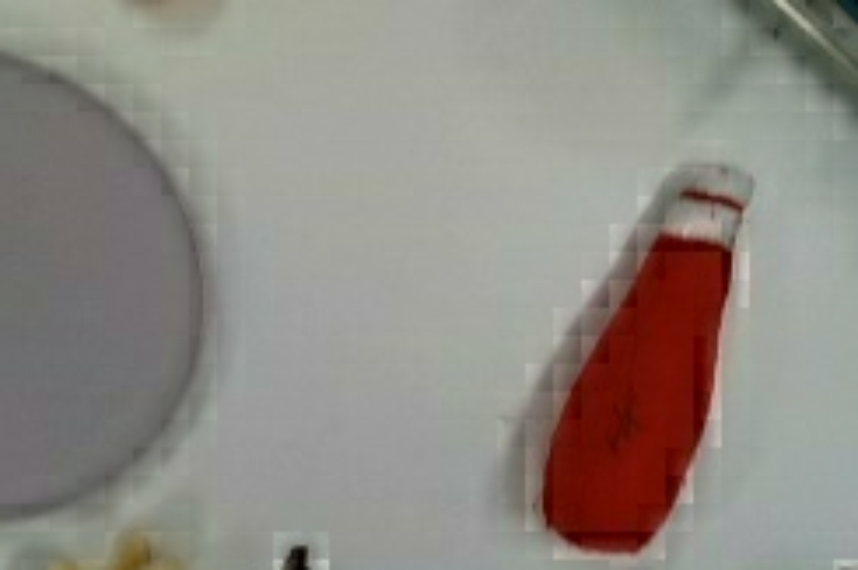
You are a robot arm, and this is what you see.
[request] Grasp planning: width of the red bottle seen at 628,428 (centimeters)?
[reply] 5.4
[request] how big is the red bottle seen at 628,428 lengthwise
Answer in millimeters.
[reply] 201
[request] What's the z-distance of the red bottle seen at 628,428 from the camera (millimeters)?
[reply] 520
